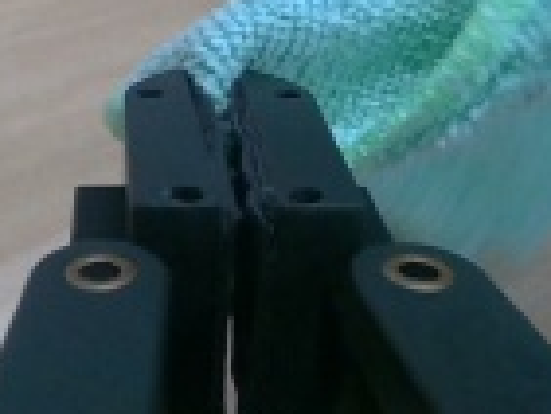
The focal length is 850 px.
Of the two, the spot at pixel (302, 259) and the cloth located at (502, 21), which one is farther back?
The cloth located at (502, 21).
Which is nearer to us in this shot, the spot at pixel (197, 236) or the spot at pixel (103, 91)?
The spot at pixel (197, 236).
How much distance separates the camera from the spot at pixel (185, 64)?
Approximately 5 inches.
How far off is the spot at pixel (482, 83) from whoever took this picture?
Approximately 5 inches.
What's the range from the camera to the spot at pixel (205, 165)?
Approximately 4 inches.
